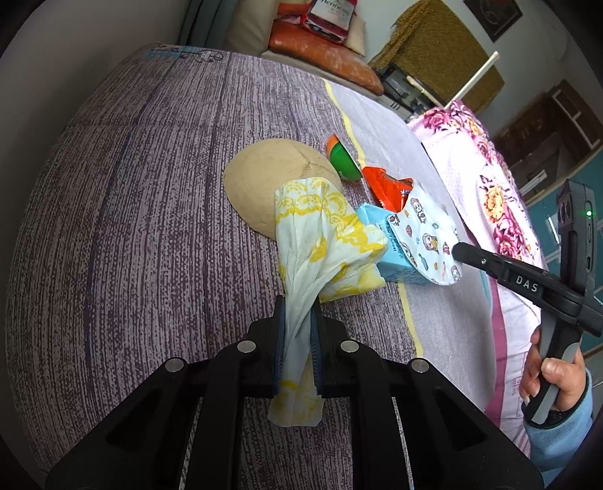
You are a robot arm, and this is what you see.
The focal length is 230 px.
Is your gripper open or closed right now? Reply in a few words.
Closed on yellow-and-white cloth
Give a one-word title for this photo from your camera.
Bedspread
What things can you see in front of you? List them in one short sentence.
I see a tan round item, a yellow-and-white cloth, a red packet, a blue box, a white patterned item, a small green and orange object, and another handheld gripper on a bed.
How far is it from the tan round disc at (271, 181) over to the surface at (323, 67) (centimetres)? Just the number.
101.1
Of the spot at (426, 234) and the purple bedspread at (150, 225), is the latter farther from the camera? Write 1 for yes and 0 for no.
0
